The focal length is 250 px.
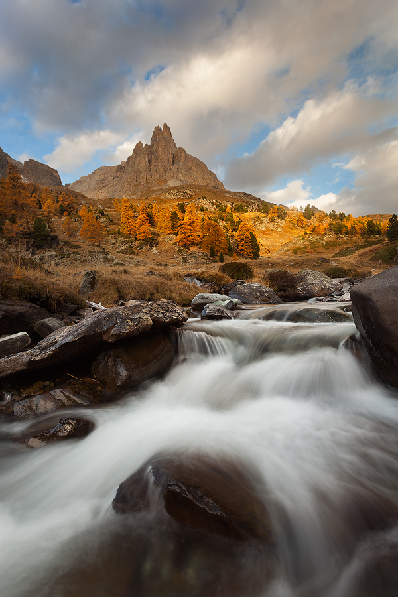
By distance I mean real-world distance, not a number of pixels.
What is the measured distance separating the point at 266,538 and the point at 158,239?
197ft

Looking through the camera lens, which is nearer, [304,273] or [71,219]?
[304,273]

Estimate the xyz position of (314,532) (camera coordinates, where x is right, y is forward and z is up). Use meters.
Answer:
(1.11, 2.36, -2.25)

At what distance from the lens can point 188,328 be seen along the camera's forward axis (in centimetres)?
789

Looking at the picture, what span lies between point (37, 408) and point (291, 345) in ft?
19.8

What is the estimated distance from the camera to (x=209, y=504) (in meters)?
2.22

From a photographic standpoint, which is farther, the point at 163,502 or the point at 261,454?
the point at 261,454

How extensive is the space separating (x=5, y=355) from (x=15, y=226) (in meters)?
47.7

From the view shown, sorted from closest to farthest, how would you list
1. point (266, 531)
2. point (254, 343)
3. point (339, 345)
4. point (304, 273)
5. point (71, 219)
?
point (266, 531) < point (339, 345) < point (254, 343) < point (304, 273) < point (71, 219)

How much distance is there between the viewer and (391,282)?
169 inches

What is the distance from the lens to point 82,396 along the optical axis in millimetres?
4969

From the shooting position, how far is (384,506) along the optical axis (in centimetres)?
244

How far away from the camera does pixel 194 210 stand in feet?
192

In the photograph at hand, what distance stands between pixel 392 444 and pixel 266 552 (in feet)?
7.91

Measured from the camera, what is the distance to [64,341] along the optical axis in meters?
4.92

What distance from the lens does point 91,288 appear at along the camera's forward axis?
595 inches

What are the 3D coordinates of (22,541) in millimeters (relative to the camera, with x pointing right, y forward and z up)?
(-1716, 2389, -2369)

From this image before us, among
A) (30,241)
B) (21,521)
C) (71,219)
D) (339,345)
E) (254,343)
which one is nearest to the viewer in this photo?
(21,521)

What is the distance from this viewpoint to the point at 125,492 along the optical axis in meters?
2.67

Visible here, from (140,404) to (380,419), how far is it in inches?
168

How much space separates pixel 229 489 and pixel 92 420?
9.63 ft

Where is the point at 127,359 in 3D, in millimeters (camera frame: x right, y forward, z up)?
(-1633, 5613, -1405)
